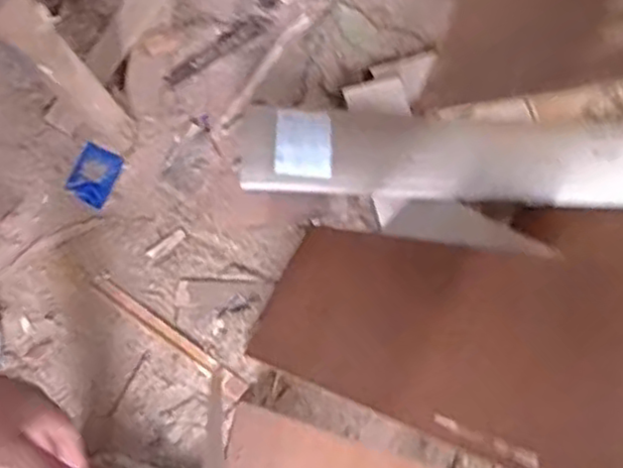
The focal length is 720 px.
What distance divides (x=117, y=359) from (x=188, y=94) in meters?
0.548

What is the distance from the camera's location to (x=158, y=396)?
54.62 inches

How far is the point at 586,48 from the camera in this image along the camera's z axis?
1.159 metres

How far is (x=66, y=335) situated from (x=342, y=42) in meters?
0.815

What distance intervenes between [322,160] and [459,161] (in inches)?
10.77

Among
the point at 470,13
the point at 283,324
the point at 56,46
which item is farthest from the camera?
the point at 470,13

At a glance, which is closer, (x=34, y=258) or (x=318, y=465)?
(x=318, y=465)

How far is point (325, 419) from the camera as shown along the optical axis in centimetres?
138.0

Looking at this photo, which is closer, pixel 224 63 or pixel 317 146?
pixel 317 146

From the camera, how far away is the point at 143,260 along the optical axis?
1.421m

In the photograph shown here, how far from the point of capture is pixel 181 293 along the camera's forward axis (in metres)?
1.404

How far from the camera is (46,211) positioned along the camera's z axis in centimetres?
144.4

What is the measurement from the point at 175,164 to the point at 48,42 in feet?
1.185

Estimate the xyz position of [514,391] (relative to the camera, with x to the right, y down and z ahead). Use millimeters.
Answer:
(252, 196, 892)

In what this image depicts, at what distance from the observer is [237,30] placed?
4.842ft

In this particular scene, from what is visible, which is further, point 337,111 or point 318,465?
point 337,111

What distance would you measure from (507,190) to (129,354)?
0.794 meters

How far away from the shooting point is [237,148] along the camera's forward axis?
144.9 cm

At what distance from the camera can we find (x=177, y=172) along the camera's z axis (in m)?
1.433

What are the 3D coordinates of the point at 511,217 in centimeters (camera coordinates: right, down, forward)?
(39.3, -3.3, 140.4)

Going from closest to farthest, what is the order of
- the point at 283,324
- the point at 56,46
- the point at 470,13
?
1. the point at 56,46
2. the point at 283,324
3. the point at 470,13

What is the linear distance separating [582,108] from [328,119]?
0.546 metres

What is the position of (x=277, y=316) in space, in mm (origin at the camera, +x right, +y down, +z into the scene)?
(-64, 155, 1352)
